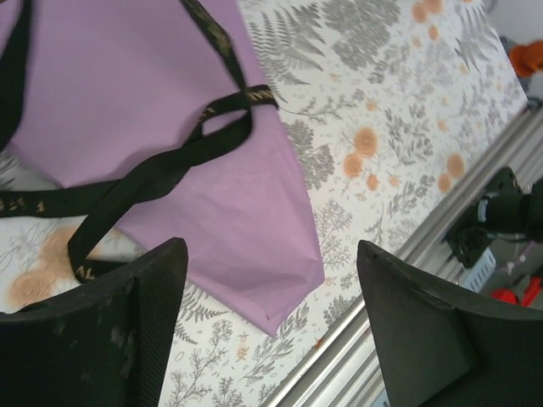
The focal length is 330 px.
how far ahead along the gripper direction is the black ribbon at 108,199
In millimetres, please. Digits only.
93

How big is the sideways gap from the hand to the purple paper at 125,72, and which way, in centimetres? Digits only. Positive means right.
-12.9

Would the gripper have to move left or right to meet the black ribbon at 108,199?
left

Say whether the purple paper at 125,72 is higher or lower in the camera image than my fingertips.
higher

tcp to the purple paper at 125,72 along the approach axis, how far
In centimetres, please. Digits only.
19.0

